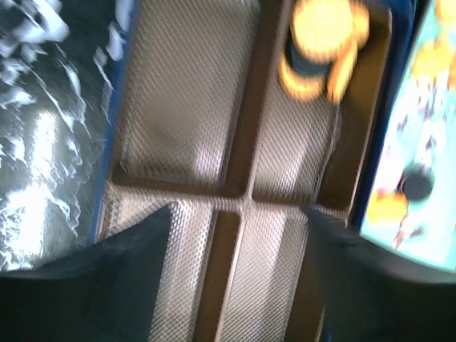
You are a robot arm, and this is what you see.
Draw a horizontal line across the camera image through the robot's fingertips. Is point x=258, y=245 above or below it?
Below
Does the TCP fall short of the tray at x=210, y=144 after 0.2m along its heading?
No
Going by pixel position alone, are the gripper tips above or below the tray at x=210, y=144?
Below
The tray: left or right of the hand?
left
